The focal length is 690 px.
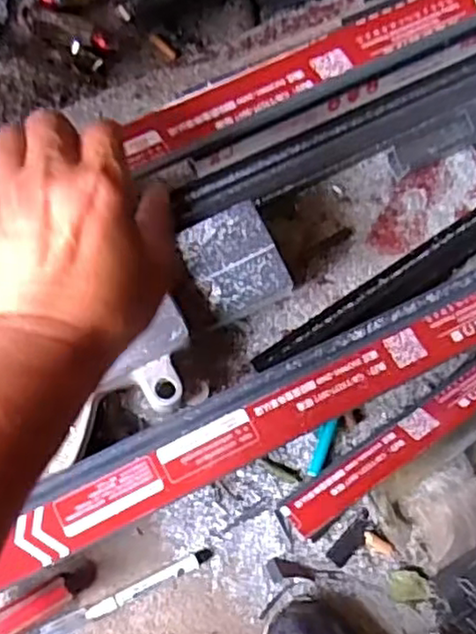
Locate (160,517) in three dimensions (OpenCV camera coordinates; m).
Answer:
(-0.066, 0.171, 0.583)

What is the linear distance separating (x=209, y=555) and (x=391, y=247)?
313mm

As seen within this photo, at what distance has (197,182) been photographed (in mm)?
602

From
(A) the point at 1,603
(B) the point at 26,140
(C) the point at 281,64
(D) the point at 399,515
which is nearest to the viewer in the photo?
(B) the point at 26,140

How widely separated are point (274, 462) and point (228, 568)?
0.322 feet

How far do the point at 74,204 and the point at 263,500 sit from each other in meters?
0.35

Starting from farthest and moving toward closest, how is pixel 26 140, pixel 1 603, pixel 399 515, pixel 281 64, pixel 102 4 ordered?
pixel 102 4 > pixel 399 515 > pixel 1 603 > pixel 281 64 > pixel 26 140

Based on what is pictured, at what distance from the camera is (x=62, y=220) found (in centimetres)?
33.5

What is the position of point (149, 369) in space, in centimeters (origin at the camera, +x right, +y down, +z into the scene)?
(-6.5, 3.9, 50.5)

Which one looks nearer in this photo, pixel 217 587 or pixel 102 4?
pixel 217 587

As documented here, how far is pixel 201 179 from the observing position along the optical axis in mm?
602

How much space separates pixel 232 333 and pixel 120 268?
10.07 inches

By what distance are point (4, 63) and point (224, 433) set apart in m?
0.38

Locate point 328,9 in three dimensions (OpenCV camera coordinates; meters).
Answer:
(0.085, -0.288, 0.671)

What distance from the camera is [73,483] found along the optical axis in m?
0.47

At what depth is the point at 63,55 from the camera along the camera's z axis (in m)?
0.63

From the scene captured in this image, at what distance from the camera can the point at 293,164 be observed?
2.033 ft

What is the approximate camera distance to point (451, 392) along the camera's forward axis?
59.6 centimetres

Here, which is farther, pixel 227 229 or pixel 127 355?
pixel 227 229

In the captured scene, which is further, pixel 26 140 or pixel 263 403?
pixel 263 403

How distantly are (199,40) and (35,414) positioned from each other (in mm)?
495

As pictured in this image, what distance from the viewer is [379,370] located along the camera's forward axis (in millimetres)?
516

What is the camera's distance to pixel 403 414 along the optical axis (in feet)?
1.97
